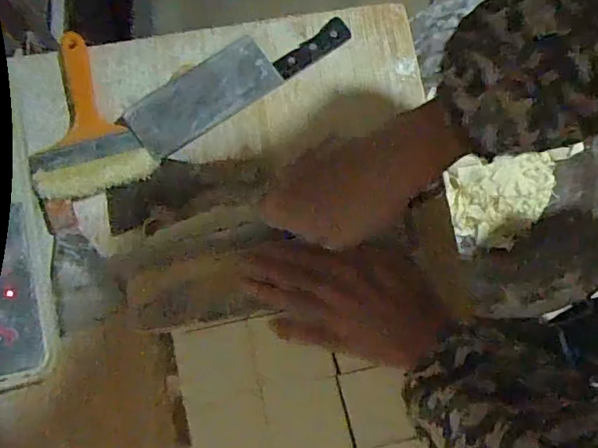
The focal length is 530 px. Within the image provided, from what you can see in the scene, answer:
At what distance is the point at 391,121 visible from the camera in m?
0.598

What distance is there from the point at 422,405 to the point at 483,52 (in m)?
0.257

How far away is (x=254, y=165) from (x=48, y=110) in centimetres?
25.7

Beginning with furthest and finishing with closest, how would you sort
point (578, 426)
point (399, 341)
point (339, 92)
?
1. point (339, 92)
2. point (399, 341)
3. point (578, 426)

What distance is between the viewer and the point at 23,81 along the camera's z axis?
2.052ft

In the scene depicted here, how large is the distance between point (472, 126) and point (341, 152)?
0.891ft

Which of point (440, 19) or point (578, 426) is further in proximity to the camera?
point (440, 19)

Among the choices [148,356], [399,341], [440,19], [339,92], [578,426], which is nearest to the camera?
[578,426]

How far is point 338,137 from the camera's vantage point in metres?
0.599

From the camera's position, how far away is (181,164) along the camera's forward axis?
22.75 inches

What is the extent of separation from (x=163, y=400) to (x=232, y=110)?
31.9 centimetres

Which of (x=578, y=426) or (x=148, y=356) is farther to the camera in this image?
(x=148, y=356)

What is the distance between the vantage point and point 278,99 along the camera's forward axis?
600 millimetres

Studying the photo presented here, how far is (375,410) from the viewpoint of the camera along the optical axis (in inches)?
19.18

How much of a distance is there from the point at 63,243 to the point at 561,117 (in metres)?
0.494

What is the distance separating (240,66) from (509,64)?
35.0 cm

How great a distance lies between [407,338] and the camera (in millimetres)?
489

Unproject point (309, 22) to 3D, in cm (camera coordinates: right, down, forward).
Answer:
(1.2, -24.1, 63.2)

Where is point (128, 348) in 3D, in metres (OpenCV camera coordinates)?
(-0.175, 0.128, 0.545)

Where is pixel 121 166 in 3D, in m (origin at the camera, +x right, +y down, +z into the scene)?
(-0.193, -0.062, 0.572)

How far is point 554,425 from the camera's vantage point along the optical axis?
0.336m

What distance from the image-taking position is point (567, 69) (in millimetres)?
306
